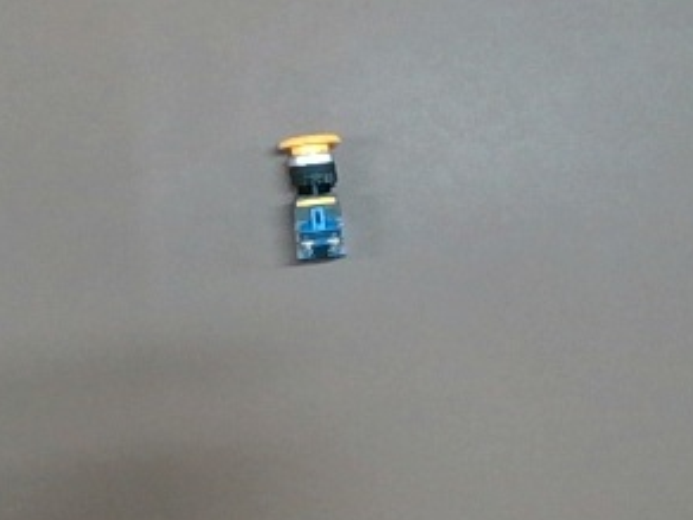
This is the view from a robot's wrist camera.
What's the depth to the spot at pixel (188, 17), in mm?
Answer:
588mm
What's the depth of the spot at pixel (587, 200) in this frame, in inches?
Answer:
24.0in
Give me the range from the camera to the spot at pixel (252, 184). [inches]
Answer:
23.4in
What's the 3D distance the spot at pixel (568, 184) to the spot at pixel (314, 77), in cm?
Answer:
17.8cm
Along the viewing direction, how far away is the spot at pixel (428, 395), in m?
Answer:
0.608m
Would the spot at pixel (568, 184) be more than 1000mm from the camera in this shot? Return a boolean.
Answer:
false
